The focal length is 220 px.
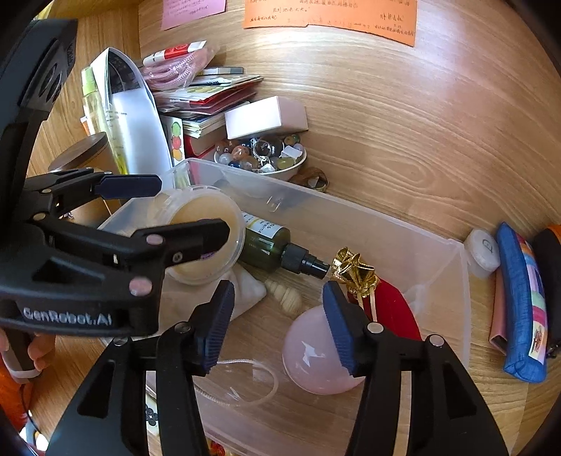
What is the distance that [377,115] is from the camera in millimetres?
202

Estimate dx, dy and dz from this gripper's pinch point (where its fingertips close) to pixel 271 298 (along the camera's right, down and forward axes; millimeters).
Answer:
(-6, 17, 45)

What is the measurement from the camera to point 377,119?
204 millimetres

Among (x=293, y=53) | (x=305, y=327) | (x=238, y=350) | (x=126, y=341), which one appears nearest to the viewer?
(x=126, y=341)

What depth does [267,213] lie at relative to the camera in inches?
7.51

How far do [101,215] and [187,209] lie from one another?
170mm

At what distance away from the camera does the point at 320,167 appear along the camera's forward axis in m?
0.28

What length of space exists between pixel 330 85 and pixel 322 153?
9.2 cm

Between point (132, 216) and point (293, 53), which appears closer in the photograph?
point (132, 216)

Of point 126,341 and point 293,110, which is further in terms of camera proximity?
point 293,110

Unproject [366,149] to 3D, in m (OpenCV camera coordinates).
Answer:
(0.109, -0.102, 0.235)

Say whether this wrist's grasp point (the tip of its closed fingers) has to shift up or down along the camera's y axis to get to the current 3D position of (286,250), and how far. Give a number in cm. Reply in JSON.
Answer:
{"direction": "up", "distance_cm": 2.3}

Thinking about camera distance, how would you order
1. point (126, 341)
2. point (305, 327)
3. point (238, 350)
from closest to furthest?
1. point (126, 341)
2. point (305, 327)
3. point (238, 350)

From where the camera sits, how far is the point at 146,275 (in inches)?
2.53

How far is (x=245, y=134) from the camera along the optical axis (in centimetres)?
21.7

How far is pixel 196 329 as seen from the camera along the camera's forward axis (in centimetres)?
7.5

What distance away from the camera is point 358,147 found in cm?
23.9

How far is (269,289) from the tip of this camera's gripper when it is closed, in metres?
0.05

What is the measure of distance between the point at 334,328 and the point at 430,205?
0.773ft

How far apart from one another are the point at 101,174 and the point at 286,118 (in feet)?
0.59

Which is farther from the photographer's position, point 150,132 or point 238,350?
point 150,132

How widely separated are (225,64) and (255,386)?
373 millimetres

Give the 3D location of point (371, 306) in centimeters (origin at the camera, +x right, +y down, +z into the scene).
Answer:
(5.6, 4.3, 11.4)

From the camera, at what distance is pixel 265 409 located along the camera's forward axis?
0.377 feet

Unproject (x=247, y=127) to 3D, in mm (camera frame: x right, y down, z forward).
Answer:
(-32, -114, 212)

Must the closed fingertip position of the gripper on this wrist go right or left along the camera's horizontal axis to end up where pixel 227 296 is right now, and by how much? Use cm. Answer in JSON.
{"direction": "left", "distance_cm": 2.6}

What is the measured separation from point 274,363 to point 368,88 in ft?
0.92
